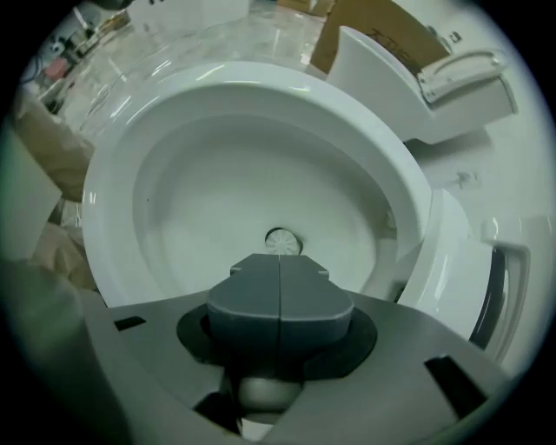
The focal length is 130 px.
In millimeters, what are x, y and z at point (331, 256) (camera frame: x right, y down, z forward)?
(120, 80, 274)

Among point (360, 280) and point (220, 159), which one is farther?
point (360, 280)

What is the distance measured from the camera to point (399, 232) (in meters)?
0.161

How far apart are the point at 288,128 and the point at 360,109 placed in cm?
8.8

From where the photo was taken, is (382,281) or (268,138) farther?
(382,281)

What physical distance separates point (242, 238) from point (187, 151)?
18.9cm

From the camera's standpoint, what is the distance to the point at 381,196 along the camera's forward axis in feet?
0.550

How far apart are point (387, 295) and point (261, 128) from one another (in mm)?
295

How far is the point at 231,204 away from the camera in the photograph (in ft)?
0.746

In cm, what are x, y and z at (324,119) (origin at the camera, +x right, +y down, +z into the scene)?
(4.8, -10.2, 10.9)

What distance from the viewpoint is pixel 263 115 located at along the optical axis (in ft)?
0.386

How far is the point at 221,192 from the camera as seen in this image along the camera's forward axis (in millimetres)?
203

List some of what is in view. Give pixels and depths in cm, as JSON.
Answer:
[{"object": "toilet brush", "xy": [280, 242], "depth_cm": 32.1}]

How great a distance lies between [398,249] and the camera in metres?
0.164

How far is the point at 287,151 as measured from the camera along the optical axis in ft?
0.578

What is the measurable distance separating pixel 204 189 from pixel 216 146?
6.8 cm

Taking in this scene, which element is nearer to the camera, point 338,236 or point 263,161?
point 263,161

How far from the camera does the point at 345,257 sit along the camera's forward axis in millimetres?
254
